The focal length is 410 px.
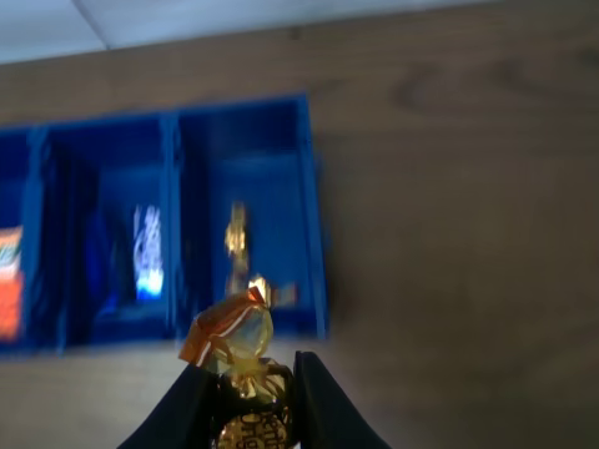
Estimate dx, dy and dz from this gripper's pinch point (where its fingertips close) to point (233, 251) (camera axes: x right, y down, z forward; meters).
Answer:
(-0.044, -0.009, 0.216)

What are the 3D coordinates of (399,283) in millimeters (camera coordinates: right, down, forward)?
(79, 48, 333)

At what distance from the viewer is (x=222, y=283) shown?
0.312 metres

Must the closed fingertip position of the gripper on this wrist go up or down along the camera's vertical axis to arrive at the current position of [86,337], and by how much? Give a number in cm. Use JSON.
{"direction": "down", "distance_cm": 5.3}

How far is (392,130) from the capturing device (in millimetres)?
354

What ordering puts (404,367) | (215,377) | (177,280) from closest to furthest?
(215,377) → (177,280) → (404,367)

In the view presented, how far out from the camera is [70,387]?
315mm

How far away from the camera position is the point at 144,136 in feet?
0.970

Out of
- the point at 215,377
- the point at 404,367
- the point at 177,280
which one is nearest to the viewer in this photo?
the point at 215,377

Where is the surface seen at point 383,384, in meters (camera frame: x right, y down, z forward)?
(0.064, 0.124, 0.319)

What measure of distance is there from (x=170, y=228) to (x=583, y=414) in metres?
0.327

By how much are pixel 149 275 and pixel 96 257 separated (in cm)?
4.3

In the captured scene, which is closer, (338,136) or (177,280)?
(177,280)

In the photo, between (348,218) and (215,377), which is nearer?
(215,377)

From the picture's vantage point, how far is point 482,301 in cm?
32.9

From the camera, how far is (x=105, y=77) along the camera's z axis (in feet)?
1.210

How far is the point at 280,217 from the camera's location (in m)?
0.328

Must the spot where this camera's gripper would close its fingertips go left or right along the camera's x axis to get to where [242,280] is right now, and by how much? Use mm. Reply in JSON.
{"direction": "left", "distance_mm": 37}

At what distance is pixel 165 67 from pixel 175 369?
26.7 centimetres

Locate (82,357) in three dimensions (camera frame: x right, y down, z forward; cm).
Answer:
(-17.9, 11.0, 31.9)

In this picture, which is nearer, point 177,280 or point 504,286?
point 177,280

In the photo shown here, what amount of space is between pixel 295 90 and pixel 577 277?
271mm

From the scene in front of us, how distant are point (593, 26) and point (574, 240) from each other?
18.4 centimetres

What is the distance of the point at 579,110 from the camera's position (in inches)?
13.88

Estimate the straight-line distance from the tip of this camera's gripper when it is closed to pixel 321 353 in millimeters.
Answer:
240

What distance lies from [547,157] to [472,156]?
0.058 metres

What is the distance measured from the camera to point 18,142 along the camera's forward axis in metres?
0.282
